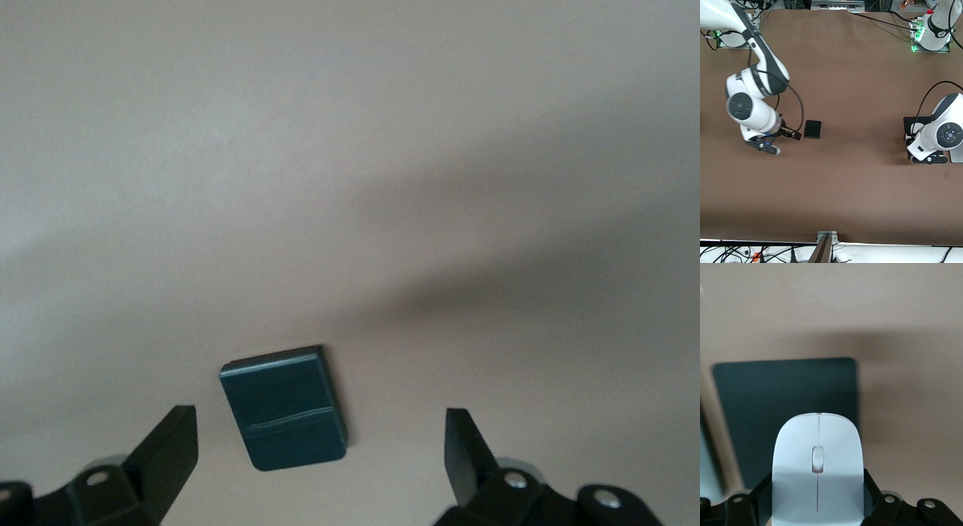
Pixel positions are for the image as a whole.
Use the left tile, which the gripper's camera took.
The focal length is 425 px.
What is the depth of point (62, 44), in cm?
25.7
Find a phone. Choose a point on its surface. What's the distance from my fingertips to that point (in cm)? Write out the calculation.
Where the fingertips would meet: at (325, 419), depth ≈ 16.4 cm
Phone: at (284, 408), depth ≈ 29.0 cm
Ahead = object depth - fingertip depth = 29.0 - 16.4 = 12.6 cm
Right of the fingertips ≈ -3.6 cm
Down from the fingertips ≈ 3.9 cm
Total distance = sqrt(ahead^2 + right^2 + down^2) = sqrt(12.6^2 + (-3.6)^2 + 3.9^2) = 13.7 cm
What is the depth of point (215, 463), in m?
0.327
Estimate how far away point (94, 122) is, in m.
0.267
